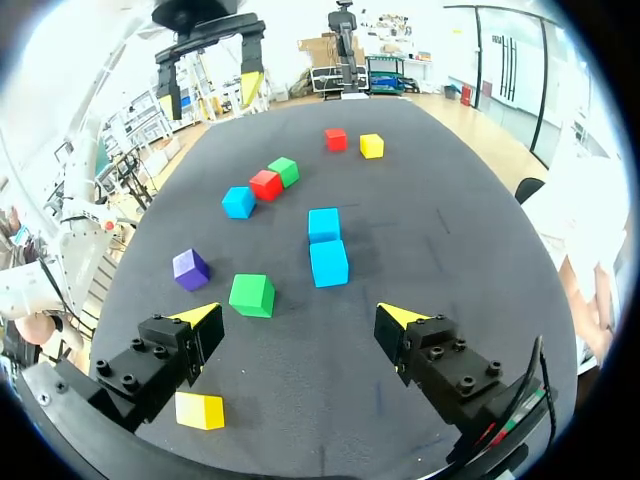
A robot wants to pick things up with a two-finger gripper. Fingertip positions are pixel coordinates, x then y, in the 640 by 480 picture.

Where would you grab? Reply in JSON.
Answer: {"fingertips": [[356, 152], [386, 149]]}

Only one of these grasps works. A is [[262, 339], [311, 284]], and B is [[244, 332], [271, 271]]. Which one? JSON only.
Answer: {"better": "B", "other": "slips"}

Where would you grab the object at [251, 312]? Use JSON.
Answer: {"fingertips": [[232, 324], [282, 276]]}

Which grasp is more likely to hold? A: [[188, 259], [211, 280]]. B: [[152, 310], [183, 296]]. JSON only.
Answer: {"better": "A", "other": "misses"}

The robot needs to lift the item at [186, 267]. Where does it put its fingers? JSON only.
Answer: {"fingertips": [[174, 282], [216, 256]]}

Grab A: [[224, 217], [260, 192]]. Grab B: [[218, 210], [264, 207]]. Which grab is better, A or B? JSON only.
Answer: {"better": "B", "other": "blocked"}

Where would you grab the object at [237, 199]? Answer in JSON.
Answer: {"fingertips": [[221, 209], [259, 209]]}

